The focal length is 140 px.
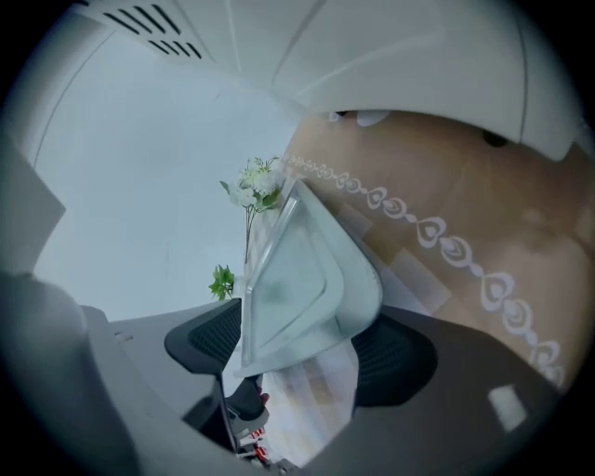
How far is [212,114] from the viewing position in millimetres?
408

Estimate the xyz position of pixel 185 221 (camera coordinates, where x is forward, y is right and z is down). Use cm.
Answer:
(45.1, -41.7, -4.9)

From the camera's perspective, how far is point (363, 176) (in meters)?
0.117

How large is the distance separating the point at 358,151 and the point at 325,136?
0.089m

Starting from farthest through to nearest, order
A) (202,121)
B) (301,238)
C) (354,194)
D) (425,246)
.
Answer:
(202,121), (301,238), (354,194), (425,246)

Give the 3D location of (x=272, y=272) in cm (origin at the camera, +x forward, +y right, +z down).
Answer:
(24.5, -4.2, 6.8)

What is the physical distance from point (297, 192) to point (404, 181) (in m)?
0.160

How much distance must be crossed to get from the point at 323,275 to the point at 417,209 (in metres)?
0.098

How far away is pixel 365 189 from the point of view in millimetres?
113

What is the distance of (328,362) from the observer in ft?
0.331

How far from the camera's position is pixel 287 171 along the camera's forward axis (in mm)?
289

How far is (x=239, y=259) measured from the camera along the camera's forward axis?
1.866ft

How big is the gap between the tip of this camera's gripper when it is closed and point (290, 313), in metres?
0.059

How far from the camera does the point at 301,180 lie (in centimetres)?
21.7

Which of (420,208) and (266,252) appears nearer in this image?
(420,208)

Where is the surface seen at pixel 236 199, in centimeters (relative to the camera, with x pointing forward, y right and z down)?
(27.9, -12.5, -7.4)

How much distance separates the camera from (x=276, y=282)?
0.735 ft

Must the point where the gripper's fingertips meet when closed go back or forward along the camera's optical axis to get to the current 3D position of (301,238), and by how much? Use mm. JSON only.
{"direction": "forward", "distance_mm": 80}

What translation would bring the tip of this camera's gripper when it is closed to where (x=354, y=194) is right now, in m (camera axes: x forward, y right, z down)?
(0.017, 0.062, -0.091)

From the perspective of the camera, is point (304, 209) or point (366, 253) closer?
point (366, 253)

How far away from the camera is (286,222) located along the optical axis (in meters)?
0.237

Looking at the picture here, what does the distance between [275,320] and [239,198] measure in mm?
239

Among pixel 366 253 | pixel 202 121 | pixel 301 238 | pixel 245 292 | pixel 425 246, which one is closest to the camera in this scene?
pixel 425 246

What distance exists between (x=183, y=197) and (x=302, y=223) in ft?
1.654

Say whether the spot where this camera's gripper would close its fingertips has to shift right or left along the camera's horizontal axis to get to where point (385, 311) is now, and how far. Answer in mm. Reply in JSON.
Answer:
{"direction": "right", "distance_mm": 51}

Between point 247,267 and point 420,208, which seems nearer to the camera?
point 420,208

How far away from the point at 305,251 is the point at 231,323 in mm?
117
